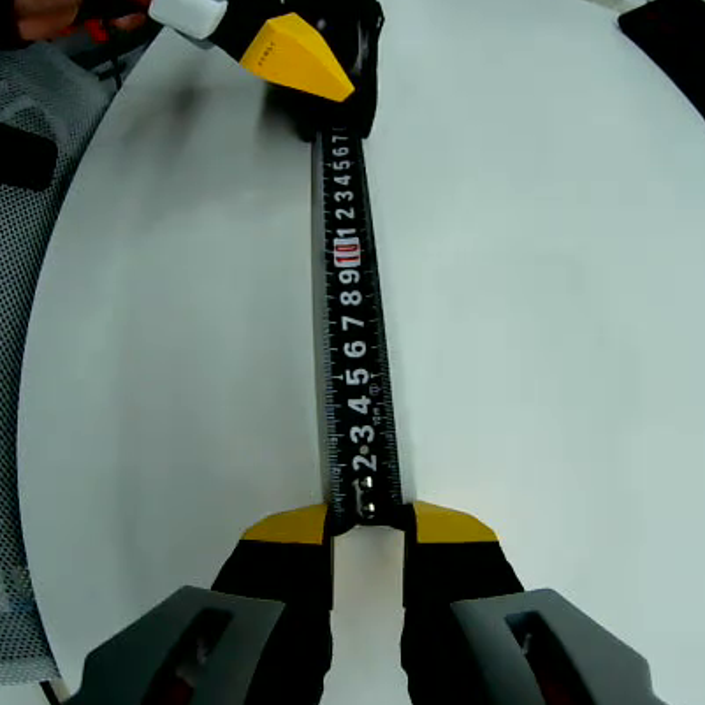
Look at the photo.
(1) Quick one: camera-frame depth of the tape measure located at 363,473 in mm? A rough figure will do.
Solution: 111 mm
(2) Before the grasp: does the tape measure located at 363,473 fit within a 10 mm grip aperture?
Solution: No
